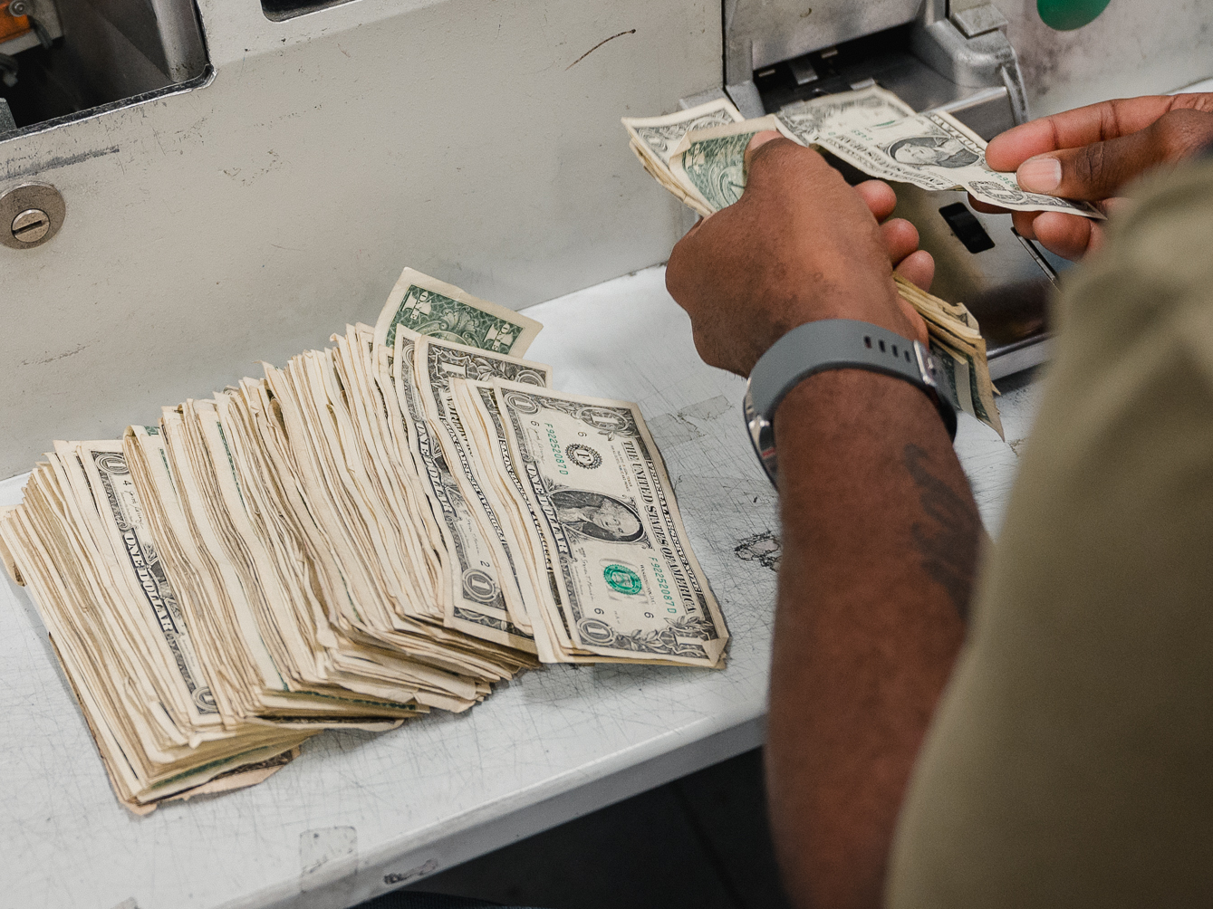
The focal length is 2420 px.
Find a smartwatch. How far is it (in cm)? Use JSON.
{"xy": [832, 359], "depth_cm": 89.3}
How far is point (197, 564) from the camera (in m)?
0.969
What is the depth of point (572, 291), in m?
1.140
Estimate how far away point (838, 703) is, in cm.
77.1
